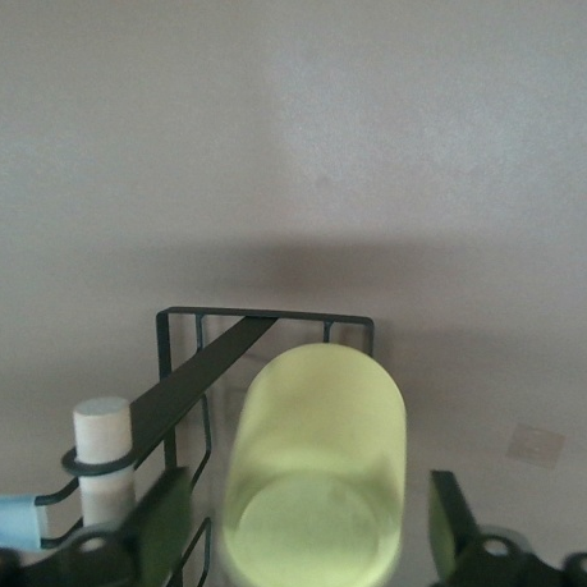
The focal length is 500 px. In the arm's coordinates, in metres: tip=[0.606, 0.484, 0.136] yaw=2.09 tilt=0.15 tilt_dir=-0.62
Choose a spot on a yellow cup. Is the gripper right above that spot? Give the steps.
Yellow cup: at (315, 486)
Going straight down, the gripper lands at: (313, 489)
Offset right in the picture ≈ 0.003 m
Offset up in the picture ≈ 0.005 m
Picture right, in the arm's axes = (cos(yaw), sin(yaw)) = (cos(2.09), sin(2.09)) = (-0.496, 0.868)
Picture up, in the arm's axes = (-sin(yaw), cos(yaw)) = (-0.868, -0.496)
Move = offset right × picture right + offset up × picture up = 0.003 × (-0.496, 0.868) + 0.005 × (-0.868, -0.496) = (-0.006, 0.000) m
New position = tip + move = (0.606, 0.484) + (-0.006, 0.000) = (0.600, 0.484) m
Length of the move = √((-0.006)² + 0.000²) = 0.006 m
Lined up (within 0.02 m)? 0.006 < 0.02, so yes
